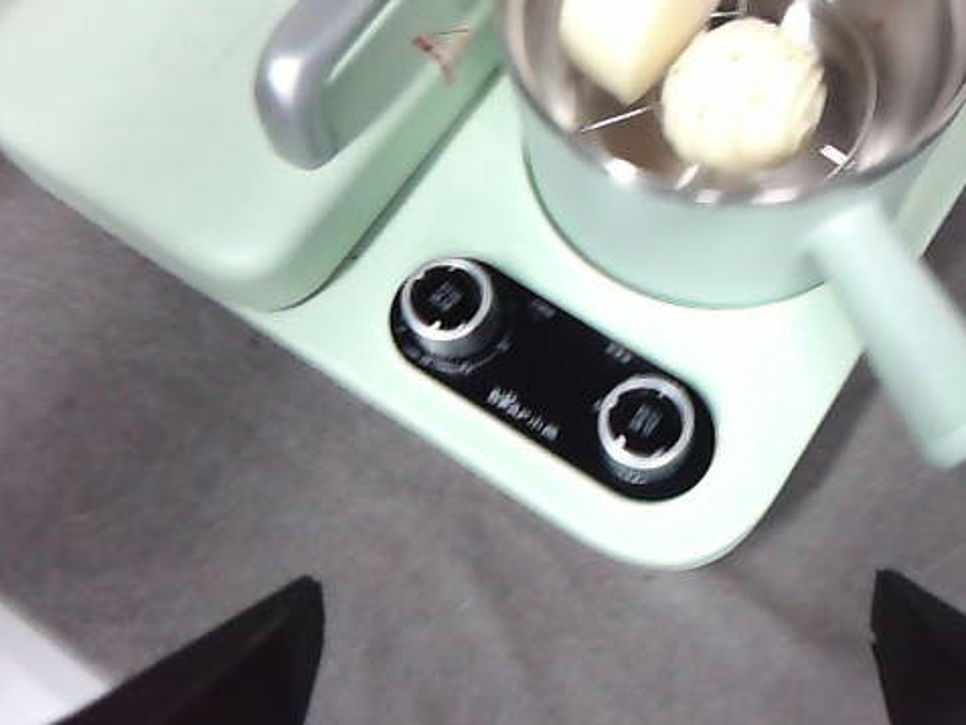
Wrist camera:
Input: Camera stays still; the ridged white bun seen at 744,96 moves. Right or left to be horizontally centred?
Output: left
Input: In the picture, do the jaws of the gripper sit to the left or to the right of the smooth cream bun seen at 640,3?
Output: left
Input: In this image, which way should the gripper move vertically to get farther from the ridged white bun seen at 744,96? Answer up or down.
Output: down
